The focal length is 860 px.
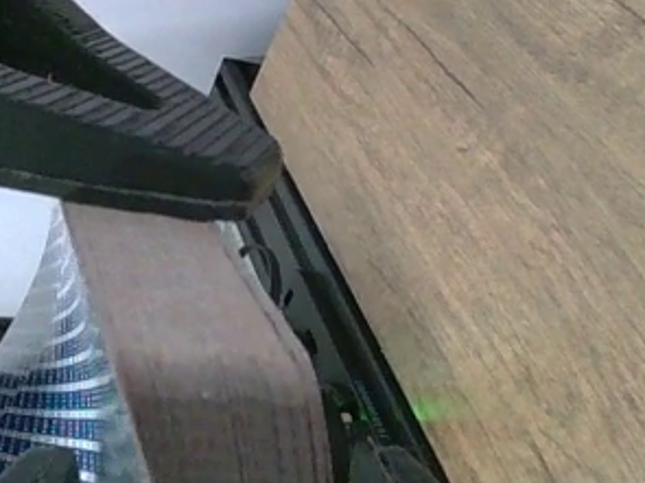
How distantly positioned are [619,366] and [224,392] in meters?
0.254

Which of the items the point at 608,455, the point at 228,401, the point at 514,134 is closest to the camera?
the point at 228,401

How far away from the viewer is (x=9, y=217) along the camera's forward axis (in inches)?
25.34

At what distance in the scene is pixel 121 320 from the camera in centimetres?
7.0

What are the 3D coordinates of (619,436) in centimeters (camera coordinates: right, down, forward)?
(9.5, 6.2, 29.5)

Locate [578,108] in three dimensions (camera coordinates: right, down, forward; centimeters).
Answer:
(9.1, -4.9, 32.1)

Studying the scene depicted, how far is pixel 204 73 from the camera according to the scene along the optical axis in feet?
2.013

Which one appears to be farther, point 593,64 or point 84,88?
point 593,64

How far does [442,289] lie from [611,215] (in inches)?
3.57

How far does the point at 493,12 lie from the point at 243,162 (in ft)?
0.977

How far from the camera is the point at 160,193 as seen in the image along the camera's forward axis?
0.089 metres

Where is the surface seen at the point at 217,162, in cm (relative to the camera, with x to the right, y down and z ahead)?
(-1.1, -0.8, 8.9)

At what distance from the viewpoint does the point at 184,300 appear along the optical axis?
75 millimetres

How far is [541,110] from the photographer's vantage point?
337 millimetres

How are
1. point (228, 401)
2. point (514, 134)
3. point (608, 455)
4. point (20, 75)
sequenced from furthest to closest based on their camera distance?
point (514, 134) > point (608, 455) > point (20, 75) > point (228, 401)

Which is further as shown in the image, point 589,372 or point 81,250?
point 589,372

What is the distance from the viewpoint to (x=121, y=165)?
0.087m

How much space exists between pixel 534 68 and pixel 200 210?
0.907 ft

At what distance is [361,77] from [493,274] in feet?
0.472

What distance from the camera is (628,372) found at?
0.295 m

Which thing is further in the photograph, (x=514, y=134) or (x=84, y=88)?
(x=514, y=134)

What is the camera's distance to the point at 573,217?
0.319 meters

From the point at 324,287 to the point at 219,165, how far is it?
369 millimetres
